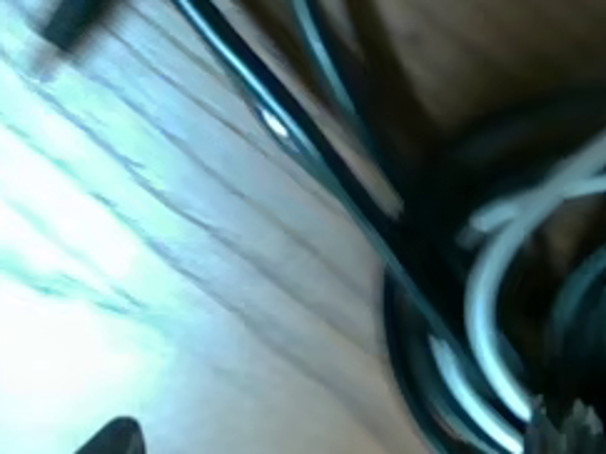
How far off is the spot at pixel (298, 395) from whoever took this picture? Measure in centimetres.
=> 15.6 centimetres
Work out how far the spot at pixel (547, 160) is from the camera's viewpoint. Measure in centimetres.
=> 13.4 centimetres
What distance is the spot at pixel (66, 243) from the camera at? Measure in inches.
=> 5.9 inches
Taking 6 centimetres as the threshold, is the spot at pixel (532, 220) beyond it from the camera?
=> Yes
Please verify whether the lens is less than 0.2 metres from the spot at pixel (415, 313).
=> Yes
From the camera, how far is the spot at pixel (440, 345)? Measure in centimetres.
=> 14.1 centimetres
